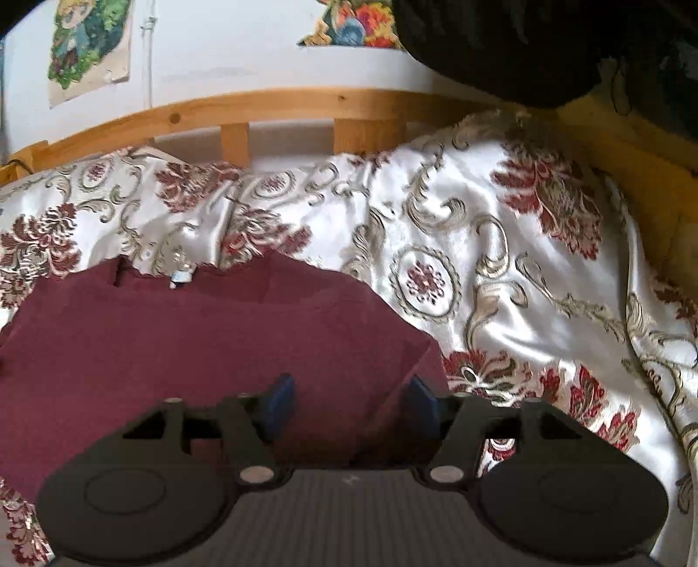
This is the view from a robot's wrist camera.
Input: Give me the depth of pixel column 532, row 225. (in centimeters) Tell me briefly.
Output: Pixel column 532, row 225 lies at roughly 27.5 cm from the camera.
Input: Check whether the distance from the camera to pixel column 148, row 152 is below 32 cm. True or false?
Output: False.
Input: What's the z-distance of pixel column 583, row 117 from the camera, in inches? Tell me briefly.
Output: The distance between the lens and pixel column 583, row 117 is 12.2 in.
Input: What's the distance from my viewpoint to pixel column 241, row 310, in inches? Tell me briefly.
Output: Pixel column 241, row 310 is at a depth of 9.8 in.
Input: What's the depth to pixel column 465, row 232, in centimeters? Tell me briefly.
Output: The camera sees pixel column 465, row 232 at a depth of 29.3 cm.
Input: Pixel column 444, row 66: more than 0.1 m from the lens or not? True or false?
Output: True.
